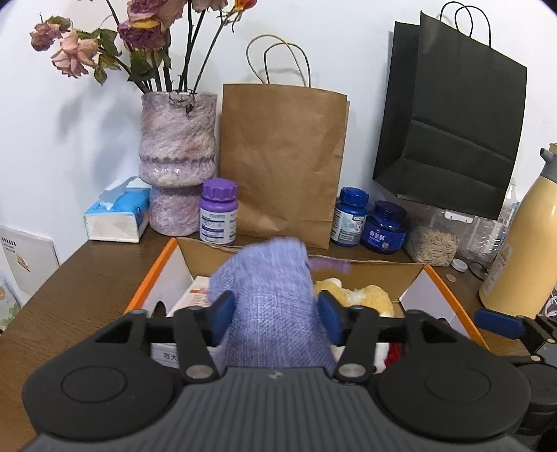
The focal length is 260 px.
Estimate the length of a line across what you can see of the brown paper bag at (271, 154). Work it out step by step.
Actual span ≈ 20.5 cm
Edges: (220, 148), (341, 163)
Span in pixels = √((341 - 220)² + (163 - 148)²) = 122 px
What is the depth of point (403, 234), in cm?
45.0
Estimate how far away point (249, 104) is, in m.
0.374
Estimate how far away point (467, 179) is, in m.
0.355
